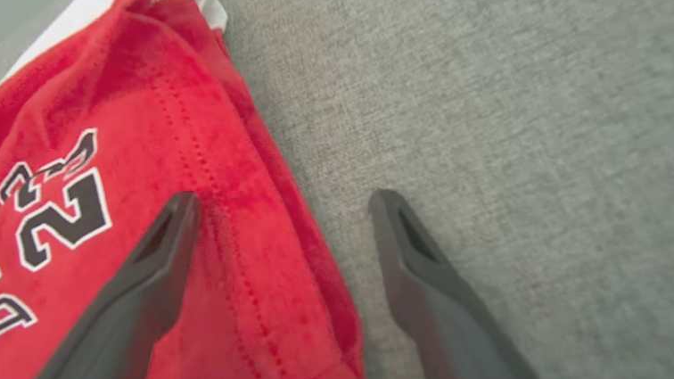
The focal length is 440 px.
distance from camera to the spot at pixel column 422, row 185? Roughly is fine. ~10 cm
distance from camera to the spot at pixel column 275, row 284? Roughly is fine. ~9 cm
distance from camera to the spot at pixel column 543, row 45? Roughly is fine. ~10 cm
distance from camera to the spot at pixel column 449, row 269? Roughly is fine. ~8 cm
distance from camera to the spot at pixel column 262, row 52? Roughly is fine. ~12 cm
